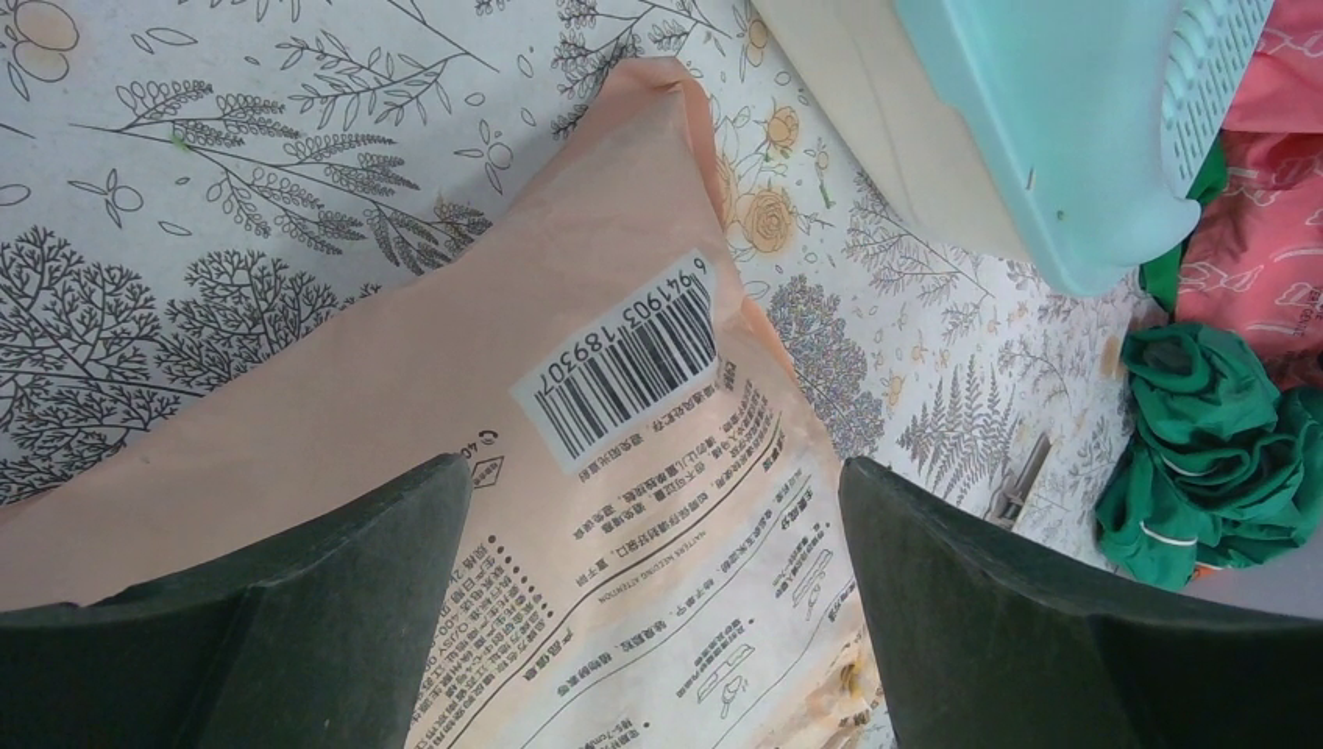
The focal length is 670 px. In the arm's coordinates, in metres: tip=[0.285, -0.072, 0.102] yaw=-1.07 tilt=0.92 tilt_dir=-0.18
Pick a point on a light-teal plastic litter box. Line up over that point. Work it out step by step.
Light-teal plastic litter box: at (1027, 113)
Where the gripper would land: (566, 429)
Offset right in the picture ≈ 0.149 m
Offset up in the picture ≈ 0.091 m
Picture right, in the arm's axes = (cos(yaw), sin(yaw)) = (cos(-1.07), sin(-1.07)) = (0.480, -0.877)
Picture up, in the arm's axes = (-sin(yaw), cos(yaw)) = (0.877, 0.480)
Move = offset right × picture right + offset up × picture up = 0.149 × (0.480, -0.877) + 0.091 × (0.877, 0.480) = (0.151, -0.087) m
Goal = tip + move = (0.285, -0.072) + (0.151, -0.087) = (0.436, -0.159) m
Length of the move = √(0.151² + (-0.087)²) = 0.174 m
Lined up before moving (within 0.02 m)? 0.174 ≥ 0.02, so no
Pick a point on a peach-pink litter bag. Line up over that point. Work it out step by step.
Peach-pink litter bag: at (649, 624)
Where the gripper would land: (566, 429)
Offset right in the picture ≈ 0.020 m
Offset up in the picture ≈ -0.060 m
Picture right, in the arm's axes = (cos(yaw), sin(yaw)) = (cos(-1.07), sin(-1.07)) = (0.480, -0.877)
Picture up, in the arm's axes = (-sin(yaw), cos(yaw)) = (0.877, 0.480)
Move = offset right × picture right + offset up × picture up = 0.020 × (0.480, -0.877) + (-0.060) × (0.877, 0.480) = (-0.043, -0.046) m
Goal = tip + move = (0.285, -0.072) + (-0.043, -0.046) = (0.242, -0.118) m
Length of the move = √((-0.043)² + (-0.046)²) = 0.063 m
Lined up before moving (within 0.02 m)? 0.063 ≥ 0.02, so no
